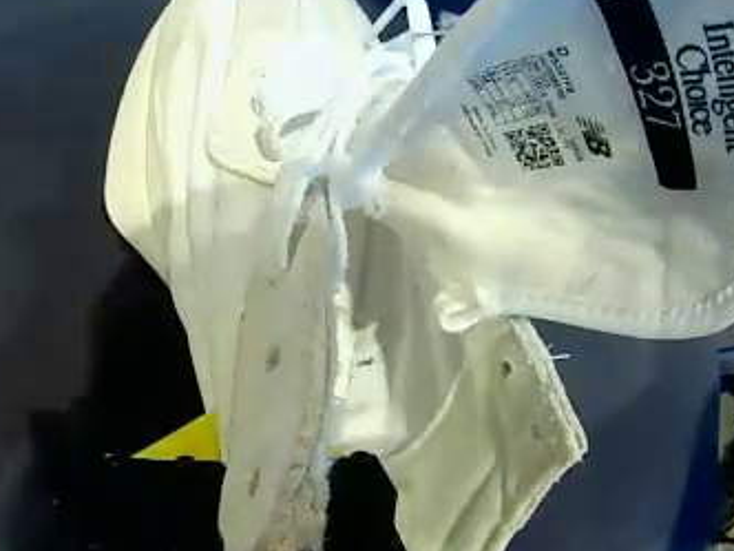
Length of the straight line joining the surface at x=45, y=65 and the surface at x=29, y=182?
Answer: Roughly 6.8cm
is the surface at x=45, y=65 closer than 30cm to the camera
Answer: Yes
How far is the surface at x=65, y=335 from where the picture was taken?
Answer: Roughly 16.3cm
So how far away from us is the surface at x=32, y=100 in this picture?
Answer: Roughly 17.2cm
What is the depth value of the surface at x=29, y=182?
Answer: Roughly 16.7cm
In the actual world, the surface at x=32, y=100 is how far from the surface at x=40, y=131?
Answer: Roughly 2.0cm
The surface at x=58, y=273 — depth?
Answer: Roughly 16.6cm
